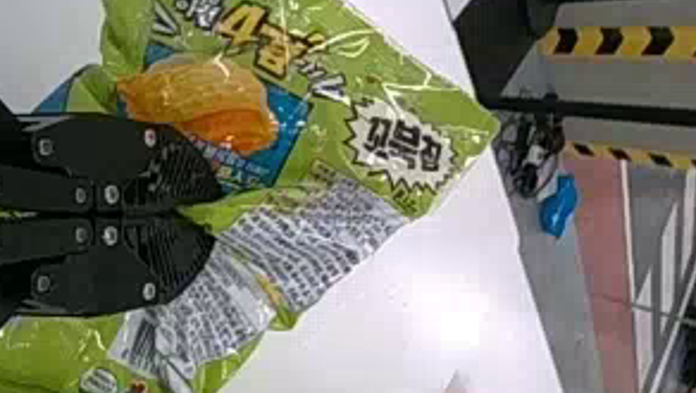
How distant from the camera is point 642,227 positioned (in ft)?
15.36

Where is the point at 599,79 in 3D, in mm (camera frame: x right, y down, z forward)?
(1144, -532, 2305)

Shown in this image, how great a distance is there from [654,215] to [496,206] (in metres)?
5.12

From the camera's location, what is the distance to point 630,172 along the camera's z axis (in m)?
3.95

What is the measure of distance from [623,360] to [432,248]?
18.589ft

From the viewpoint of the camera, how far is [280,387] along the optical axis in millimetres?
425

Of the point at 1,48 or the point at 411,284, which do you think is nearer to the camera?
the point at 1,48

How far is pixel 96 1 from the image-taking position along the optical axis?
0.28 m

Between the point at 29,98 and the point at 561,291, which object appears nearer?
the point at 29,98

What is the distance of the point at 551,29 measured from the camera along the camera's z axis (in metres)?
2.33

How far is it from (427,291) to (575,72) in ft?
7.02

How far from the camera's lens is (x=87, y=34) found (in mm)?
276

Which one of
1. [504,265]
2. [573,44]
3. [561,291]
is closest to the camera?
[504,265]

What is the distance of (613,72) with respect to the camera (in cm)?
224.1

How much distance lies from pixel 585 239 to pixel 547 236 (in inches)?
28.00

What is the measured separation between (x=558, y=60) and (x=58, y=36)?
244.7cm

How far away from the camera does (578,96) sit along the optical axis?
2.43 m

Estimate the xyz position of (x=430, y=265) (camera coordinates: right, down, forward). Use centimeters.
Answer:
(9.1, 7.6, 56.2)

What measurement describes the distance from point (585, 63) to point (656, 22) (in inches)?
12.74

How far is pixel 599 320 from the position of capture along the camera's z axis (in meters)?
4.16

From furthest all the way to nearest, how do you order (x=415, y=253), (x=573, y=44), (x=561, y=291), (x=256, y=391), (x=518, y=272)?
(x=561, y=291) → (x=573, y=44) → (x=518, y=272) → (x=415, y=253) → (x=256, y=391)

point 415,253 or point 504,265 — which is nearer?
point 415,253

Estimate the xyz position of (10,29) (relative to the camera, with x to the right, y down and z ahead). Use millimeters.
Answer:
(-158, -78, 251)
